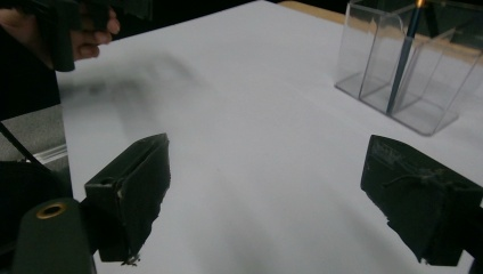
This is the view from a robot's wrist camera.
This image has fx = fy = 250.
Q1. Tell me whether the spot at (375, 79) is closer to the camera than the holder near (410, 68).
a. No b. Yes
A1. a.

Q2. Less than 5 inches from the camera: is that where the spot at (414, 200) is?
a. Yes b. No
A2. a.

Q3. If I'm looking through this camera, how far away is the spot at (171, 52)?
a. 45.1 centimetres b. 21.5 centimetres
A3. a.

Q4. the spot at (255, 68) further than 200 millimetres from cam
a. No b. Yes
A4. b.

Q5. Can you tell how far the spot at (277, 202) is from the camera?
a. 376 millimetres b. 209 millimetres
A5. b.

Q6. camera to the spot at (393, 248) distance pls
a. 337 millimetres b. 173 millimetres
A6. b.

